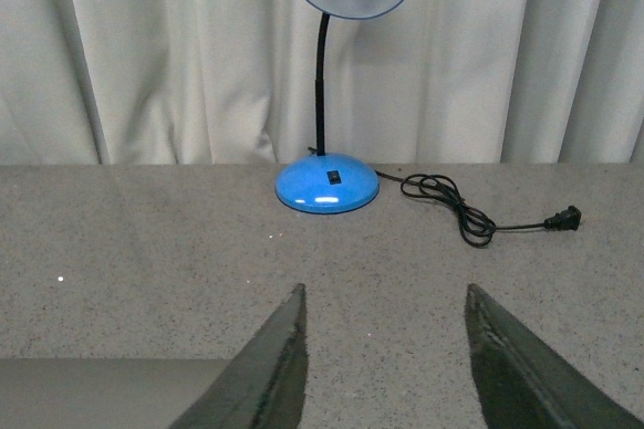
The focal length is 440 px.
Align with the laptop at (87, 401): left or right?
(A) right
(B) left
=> (B) left
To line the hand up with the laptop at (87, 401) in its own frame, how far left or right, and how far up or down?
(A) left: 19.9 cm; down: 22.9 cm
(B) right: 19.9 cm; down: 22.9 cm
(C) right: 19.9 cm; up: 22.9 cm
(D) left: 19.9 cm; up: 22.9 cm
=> (A) left: 19.9 cm; down: 22.9 cm
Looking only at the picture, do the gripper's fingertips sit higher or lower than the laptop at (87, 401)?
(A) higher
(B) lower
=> (A) higher
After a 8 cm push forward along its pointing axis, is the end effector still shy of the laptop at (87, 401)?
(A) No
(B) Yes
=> (B) Yes
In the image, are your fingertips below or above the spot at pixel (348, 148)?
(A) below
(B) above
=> (A) below
